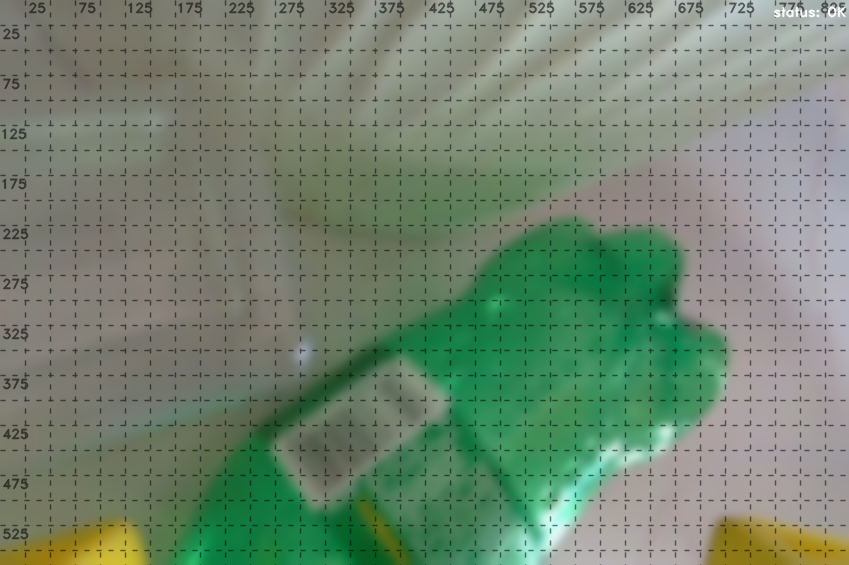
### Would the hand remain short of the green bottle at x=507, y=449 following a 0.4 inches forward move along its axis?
yes

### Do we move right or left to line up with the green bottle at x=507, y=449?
right

